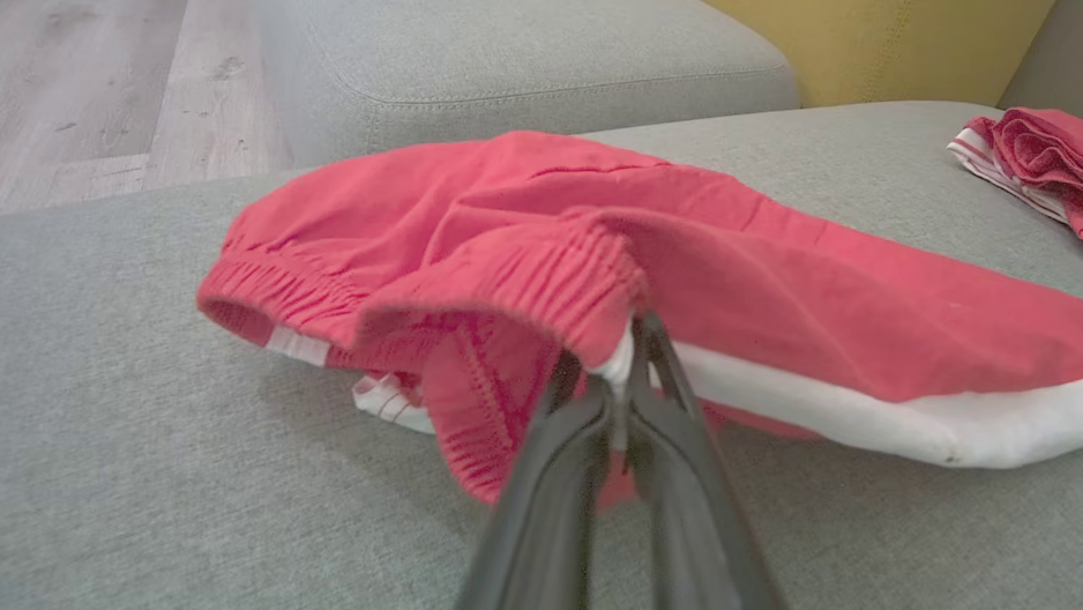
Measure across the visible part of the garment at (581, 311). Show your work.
Actual size ≈ 32.2 cm
Edge pixels: (238, 334), (1025, 282)
Size in the image = √((1025 - 238)² + (334 - 282)²) = 789 px
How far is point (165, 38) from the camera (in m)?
1.288
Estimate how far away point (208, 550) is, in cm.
14.4
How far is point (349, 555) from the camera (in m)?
0.147
